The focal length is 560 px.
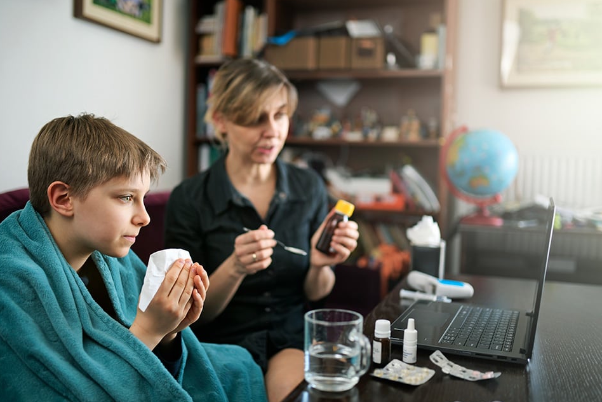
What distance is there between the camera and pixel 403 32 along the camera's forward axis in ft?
10.3

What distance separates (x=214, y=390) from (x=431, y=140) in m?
2.05

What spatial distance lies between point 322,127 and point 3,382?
96.9 inches

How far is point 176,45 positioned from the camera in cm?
319

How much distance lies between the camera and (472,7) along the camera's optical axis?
9.94 feet

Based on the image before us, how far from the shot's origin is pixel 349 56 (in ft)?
9.58

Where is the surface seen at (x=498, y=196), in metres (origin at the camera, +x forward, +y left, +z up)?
(2.69, -0.95, 0.02)

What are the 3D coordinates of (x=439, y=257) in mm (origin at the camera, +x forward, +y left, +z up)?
(1499, -372, -153)

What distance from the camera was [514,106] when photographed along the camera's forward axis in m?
2.98

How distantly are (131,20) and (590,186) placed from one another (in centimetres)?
244

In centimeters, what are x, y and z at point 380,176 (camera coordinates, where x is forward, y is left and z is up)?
(298, -42, 13)

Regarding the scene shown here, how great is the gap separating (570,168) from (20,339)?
108 inches

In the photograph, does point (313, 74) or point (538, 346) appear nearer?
point (538, 346)

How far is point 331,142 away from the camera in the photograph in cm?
301

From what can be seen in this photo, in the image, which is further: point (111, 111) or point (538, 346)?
point (111, 111)

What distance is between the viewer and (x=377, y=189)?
294 centimetres

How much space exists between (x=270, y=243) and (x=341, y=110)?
2.10 meters

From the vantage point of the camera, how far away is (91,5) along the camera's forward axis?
7.86ft

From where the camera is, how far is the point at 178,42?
322 centimetres

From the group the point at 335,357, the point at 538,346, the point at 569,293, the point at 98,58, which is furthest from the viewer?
the point at 98,58

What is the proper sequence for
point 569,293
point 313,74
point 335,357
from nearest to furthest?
point 335,357, point 569,293, point 313,74

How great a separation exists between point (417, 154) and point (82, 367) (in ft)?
8.48

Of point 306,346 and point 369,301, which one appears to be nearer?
point 306,346
